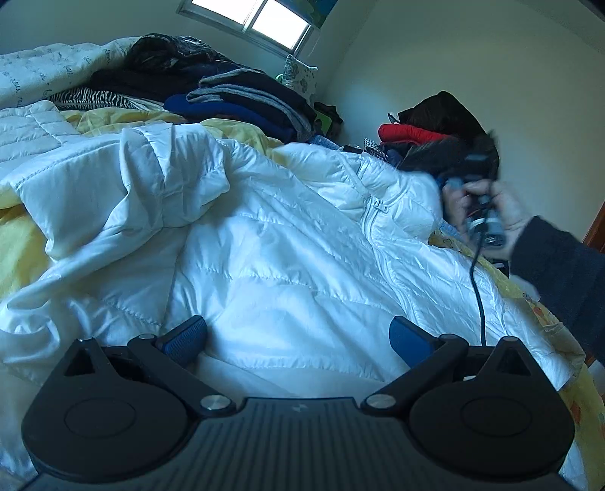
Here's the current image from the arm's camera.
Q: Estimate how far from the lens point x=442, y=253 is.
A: ~350 millimeters
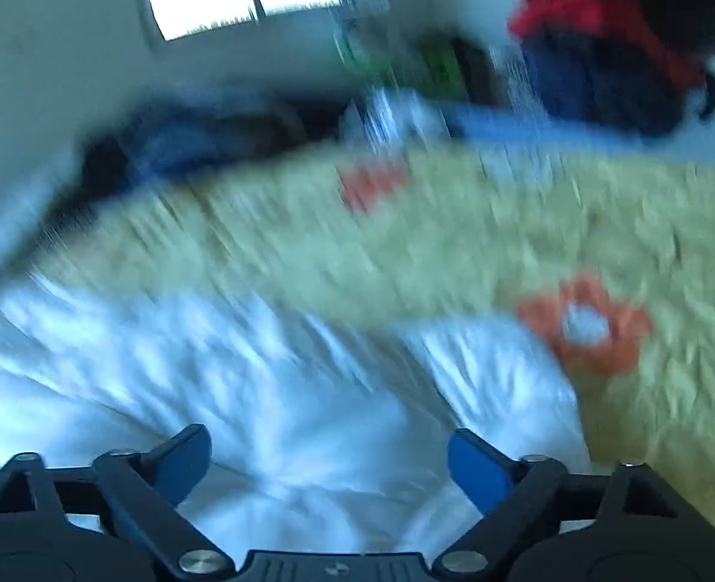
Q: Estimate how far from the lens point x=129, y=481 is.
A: ~72 millimeters
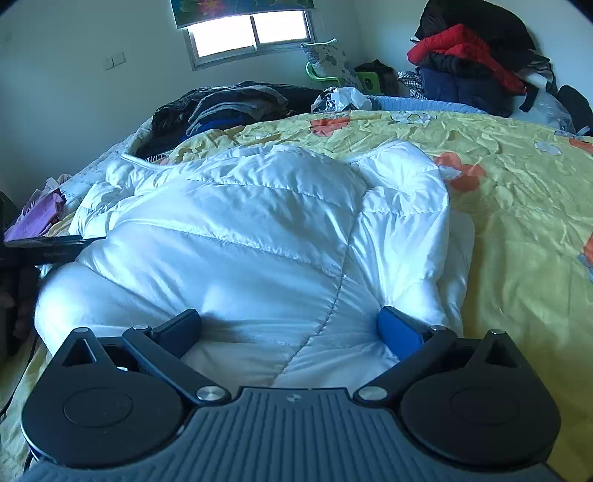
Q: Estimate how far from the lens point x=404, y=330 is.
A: ~99 millimeters
